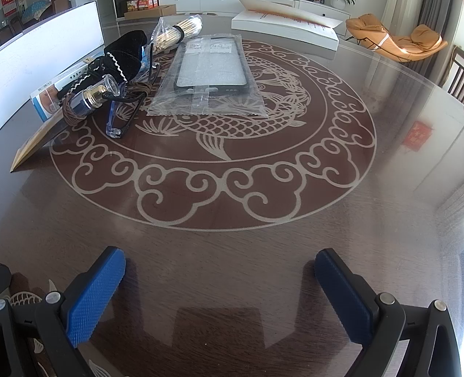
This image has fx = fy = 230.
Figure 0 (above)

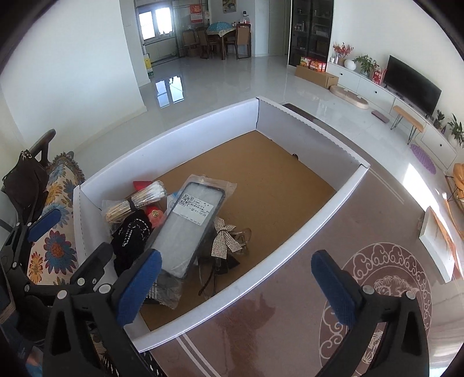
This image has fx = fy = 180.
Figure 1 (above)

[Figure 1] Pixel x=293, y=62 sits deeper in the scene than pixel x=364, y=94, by 27 inches.
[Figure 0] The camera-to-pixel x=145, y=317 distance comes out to 4 inches.
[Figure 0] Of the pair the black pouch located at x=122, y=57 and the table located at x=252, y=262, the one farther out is the black pouch.
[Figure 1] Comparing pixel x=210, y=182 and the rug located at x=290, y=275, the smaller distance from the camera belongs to the rug located at x=290, y=275.
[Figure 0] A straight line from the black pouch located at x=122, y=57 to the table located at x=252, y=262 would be 8 inches long.
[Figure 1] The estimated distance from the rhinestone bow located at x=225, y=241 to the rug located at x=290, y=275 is 5 inches.
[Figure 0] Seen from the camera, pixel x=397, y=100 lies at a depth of 10 inches.
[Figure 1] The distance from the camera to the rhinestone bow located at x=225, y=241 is 10 inches.
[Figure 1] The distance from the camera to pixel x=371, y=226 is 12 inches.
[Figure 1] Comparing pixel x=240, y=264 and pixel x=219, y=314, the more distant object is pixel x=240, y=264.
